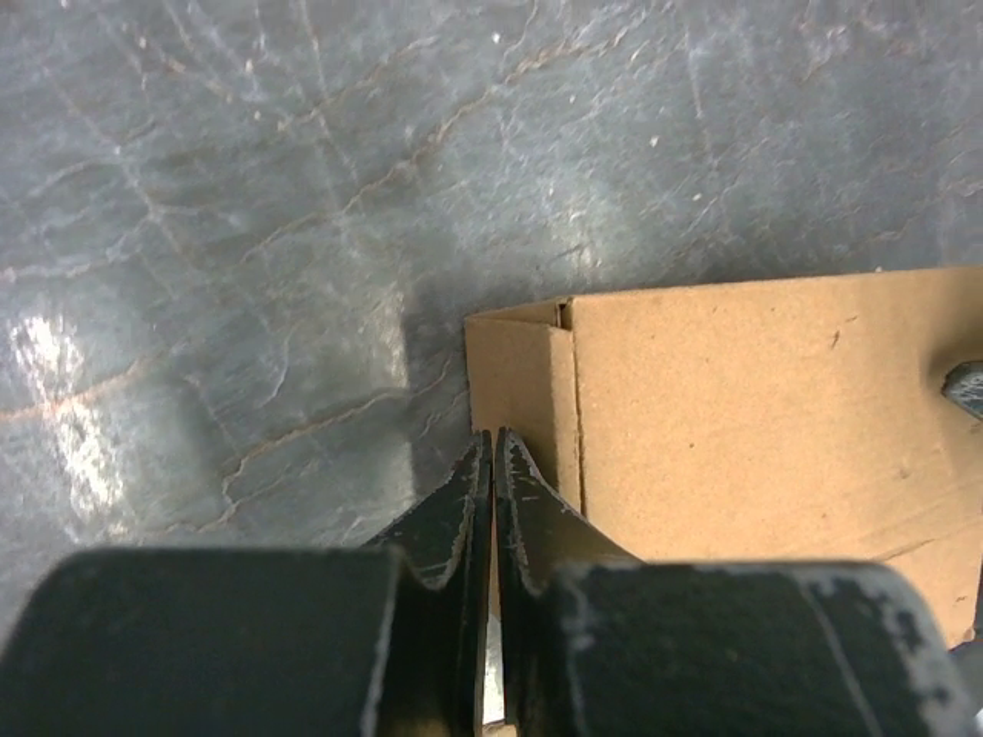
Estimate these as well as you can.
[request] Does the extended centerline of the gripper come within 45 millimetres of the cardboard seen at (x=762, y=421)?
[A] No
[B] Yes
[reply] [A]
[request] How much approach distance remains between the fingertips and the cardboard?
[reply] 10 millimetres
